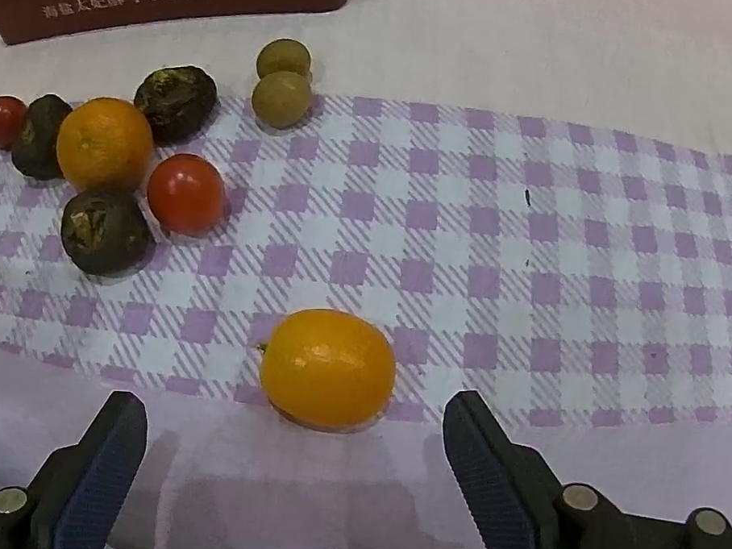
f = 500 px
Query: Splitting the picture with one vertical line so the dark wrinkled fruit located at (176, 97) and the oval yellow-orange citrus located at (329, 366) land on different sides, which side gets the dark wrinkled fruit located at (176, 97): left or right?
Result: left
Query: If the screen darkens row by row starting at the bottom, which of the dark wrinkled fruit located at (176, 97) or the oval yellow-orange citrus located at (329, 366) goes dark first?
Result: the oval yellow-orange citrus
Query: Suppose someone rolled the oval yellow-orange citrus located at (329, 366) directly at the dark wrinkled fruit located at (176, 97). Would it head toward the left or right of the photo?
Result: left
